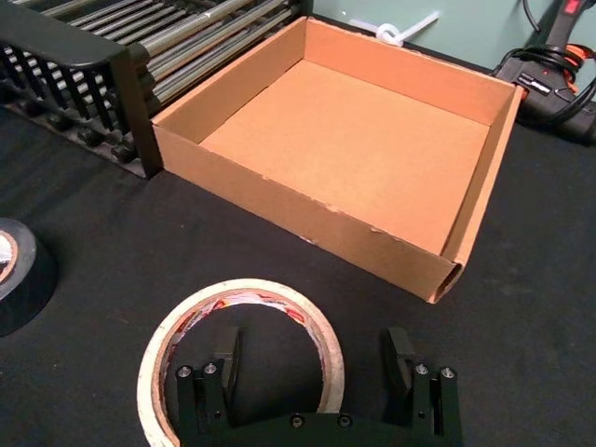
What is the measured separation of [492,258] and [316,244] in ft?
0.36

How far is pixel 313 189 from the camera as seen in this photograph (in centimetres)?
25.3

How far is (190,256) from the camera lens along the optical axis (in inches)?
8.40

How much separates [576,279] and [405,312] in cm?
11.3

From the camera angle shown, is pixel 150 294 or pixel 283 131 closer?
pixel 150 294

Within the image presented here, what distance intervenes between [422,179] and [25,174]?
275 mm

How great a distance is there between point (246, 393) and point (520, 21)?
1.302 ft

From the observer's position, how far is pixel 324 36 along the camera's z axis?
33.9 centimetres

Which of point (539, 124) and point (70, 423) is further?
point (539, 124)

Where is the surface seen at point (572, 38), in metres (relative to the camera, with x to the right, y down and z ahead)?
(0.246, -0.172, 0.329)

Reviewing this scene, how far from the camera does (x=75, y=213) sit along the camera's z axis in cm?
22.8

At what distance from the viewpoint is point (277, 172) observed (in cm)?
26.0

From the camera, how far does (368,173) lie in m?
0.27

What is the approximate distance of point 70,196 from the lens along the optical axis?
0.776 ft

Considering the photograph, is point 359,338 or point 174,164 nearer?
point 359,338

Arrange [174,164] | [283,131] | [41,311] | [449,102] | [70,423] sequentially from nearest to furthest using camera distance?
[70,423] → [41,311] → [174,164] → [283,131] → [449,102]

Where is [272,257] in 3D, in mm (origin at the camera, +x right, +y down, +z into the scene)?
(-16, 17, 216)

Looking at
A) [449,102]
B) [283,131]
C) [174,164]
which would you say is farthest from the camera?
[449,102]

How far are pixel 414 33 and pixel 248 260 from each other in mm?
327

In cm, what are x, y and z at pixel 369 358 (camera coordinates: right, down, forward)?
(3.4, 6.5, 18.2)

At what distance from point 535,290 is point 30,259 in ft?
0.90

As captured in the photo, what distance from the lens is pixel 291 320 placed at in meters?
0.19

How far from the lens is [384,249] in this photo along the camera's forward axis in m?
0.19
